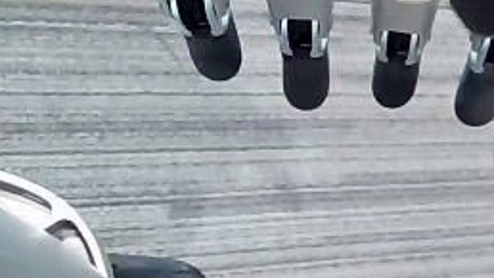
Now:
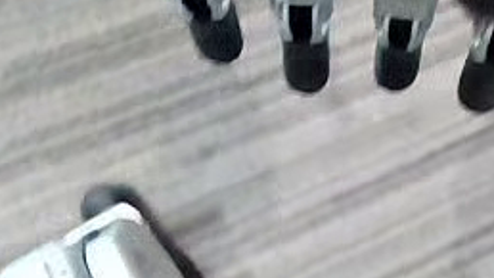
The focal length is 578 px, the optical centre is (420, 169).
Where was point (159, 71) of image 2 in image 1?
out of view
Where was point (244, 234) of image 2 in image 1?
out of view
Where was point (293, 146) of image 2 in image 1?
out of view
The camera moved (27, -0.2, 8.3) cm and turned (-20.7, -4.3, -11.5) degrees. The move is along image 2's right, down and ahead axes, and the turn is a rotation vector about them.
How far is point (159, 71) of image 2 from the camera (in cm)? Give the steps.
Match in image 1: out of view, so can't triangulate
Depth by eye ≈ 54.3 cm
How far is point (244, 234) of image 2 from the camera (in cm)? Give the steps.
Match in image 1: out of view, so can't triangulate
Depth by eye ≈ 54.9 cm
